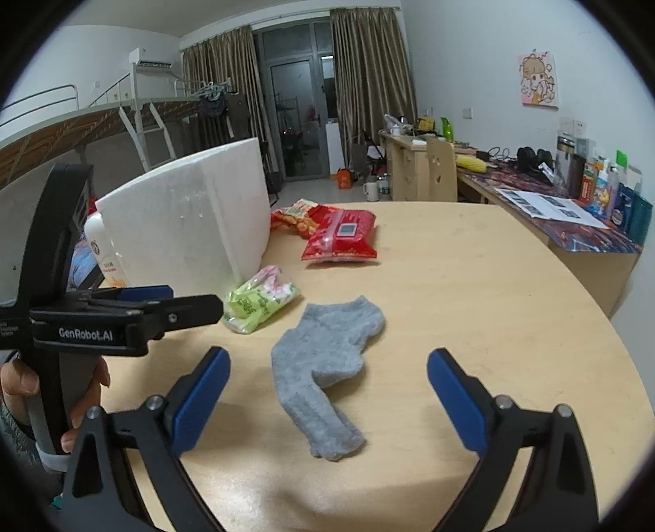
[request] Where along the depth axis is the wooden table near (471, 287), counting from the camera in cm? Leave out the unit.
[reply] 25.3
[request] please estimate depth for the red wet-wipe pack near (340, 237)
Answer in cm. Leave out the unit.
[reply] 29.8
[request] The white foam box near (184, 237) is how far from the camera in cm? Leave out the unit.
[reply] 21.8
